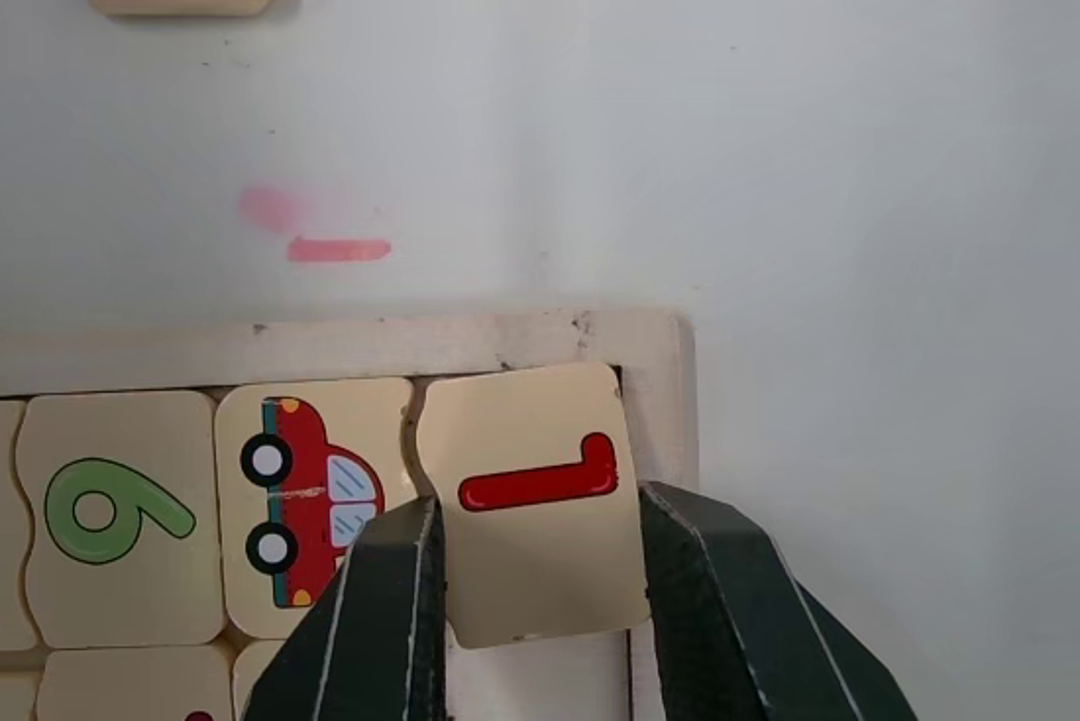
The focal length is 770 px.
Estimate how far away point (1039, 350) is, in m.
0.104
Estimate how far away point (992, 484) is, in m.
0.105
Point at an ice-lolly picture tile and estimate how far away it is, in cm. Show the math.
Pixel: (116, 466)
Opposite edges: (113, 396), (125, 645)
Size in the image = √((125 - 113)² + (645 - 396)²) = 249 px
Real size ≈ 3.5 cm
Depth = focal length · real size / size in the image = 770 · 3.5 / 249 = 10.8 cm
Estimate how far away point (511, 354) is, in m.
0.105
